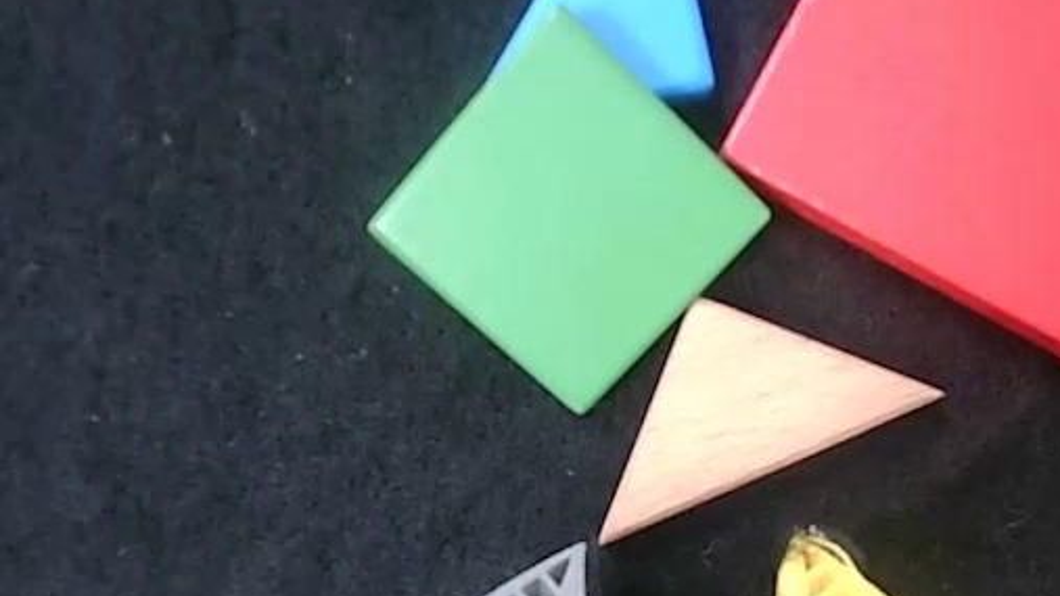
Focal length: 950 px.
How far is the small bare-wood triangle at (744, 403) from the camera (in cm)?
12.3
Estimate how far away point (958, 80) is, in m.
0.120
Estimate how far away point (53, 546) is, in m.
0.130
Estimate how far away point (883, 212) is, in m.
0.121
